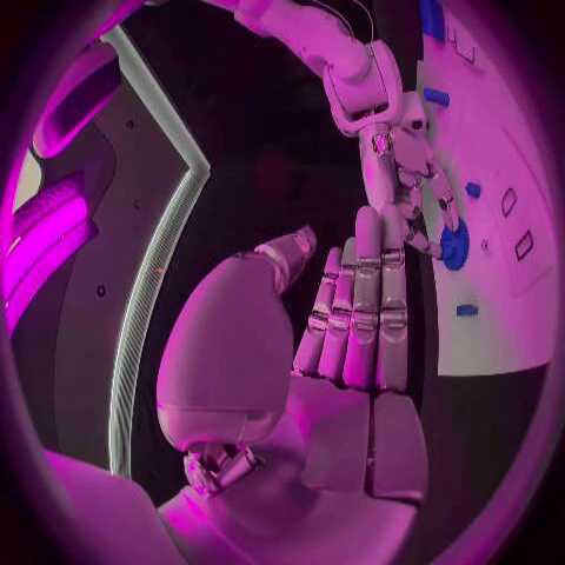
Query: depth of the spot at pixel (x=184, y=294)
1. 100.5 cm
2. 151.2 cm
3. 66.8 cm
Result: 1.
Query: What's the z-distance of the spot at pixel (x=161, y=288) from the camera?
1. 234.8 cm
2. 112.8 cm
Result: 2.
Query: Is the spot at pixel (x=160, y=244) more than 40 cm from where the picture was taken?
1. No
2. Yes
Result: 2.
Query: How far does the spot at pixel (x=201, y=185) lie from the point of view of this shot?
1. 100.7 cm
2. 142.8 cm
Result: 2.
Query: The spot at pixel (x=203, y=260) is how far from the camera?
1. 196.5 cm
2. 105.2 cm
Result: 2.
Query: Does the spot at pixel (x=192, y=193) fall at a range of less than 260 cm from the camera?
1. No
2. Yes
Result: 2.
